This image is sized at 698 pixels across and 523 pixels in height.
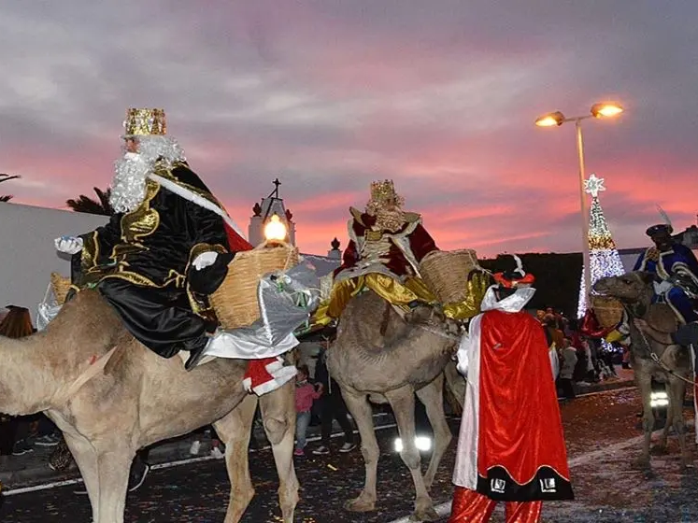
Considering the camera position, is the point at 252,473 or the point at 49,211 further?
the point at 49,211

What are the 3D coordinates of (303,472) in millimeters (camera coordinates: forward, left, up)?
(10516, 575, -2634)

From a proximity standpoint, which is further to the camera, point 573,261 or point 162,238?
point 573,261

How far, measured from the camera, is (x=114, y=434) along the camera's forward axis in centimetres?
508

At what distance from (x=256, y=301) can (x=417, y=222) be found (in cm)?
336

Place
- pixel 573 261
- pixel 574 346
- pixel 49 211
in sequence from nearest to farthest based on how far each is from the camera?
pixel 49 211 < pixel 574 346 < pixel 573 261

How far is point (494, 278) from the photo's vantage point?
7.03m

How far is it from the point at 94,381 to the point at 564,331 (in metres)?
19.3

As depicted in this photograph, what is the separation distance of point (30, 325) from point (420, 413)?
23.7 feet

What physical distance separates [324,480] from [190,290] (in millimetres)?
4708

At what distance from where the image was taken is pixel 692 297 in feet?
34.3

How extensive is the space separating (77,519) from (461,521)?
3677mm

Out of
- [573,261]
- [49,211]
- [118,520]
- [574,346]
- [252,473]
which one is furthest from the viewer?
[573,261]

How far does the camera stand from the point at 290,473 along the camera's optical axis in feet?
22.3

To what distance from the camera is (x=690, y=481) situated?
931 cm

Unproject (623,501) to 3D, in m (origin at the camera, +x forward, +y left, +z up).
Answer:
(8.23, -2.61, -2.29)

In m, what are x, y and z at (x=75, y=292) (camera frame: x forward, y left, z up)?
(5.48, 1.81, -0.21)

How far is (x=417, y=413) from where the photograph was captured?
561 inches

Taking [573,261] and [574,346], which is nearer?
[574,346]

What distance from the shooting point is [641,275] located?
1082 cm

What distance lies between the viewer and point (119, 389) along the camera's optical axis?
16.9 feet

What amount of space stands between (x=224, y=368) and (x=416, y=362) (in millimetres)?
2496

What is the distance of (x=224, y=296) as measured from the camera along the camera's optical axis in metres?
5.82
